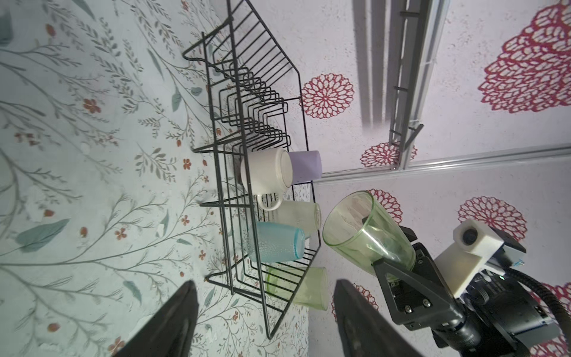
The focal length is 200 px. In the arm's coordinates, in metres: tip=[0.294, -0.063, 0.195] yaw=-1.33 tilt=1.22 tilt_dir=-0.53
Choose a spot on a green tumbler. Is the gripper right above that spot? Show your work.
Green tumbler: pixel (367, 235)
Spot straight below the gripper: (75, 267)
Error right in the image: about 0.167 m
Error up in the image: about 0.024 m
Image right, in the arm's axes = (cos(yaw), sin(yaw)) = (cos(-1.33), sin(-1.33)) = (0.238, -0.971)
Image up, in the arm's axes = (-sin(yaw), cos(yaw)) = (0.971, 0.238)
Move = error right * image right + error up * image up = 0.167 * (0.238, -0.971) + 0.024 * (0.971, 0.238) = (0.063, -0.156) m
New position = tip + move = (0.294, -0.063) + (0.063, -0.156) = (0.357, -0.219) m
Length of the move = sqrt(0.063^2 + (-0.156)^2) = 0.168 m
Lined up (within 0.02 m)? 0.168 >= 0.02, so no
